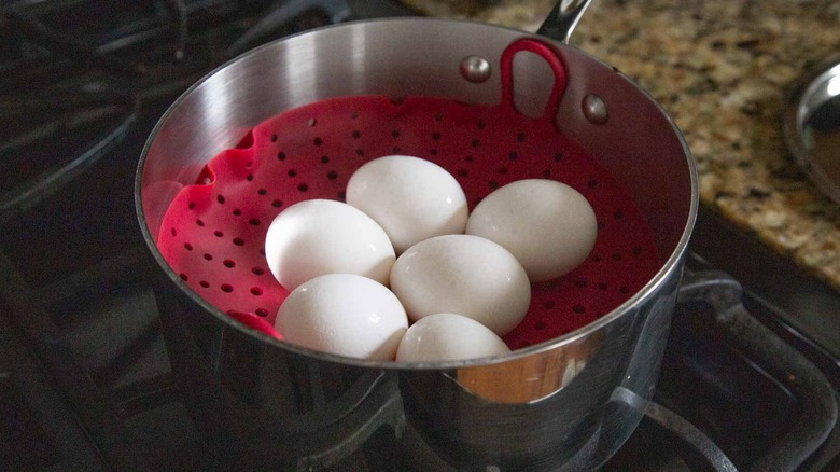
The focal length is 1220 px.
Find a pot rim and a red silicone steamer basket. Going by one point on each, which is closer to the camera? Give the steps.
Pot rim: pixel (419, 366), depth ≈ 39.1 cm
Red silicone steamer basket: pixel (429, 134), depth ≈ 57.8 cm
Depths: 39.1 < 57.8
Answer: pot rim
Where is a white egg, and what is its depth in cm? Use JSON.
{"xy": [462, 281], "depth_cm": 47.6}
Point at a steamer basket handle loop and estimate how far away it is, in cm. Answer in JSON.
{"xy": [547, 58], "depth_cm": 53.6}
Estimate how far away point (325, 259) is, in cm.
49.3
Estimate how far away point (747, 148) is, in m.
0.639
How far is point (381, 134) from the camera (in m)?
0.576
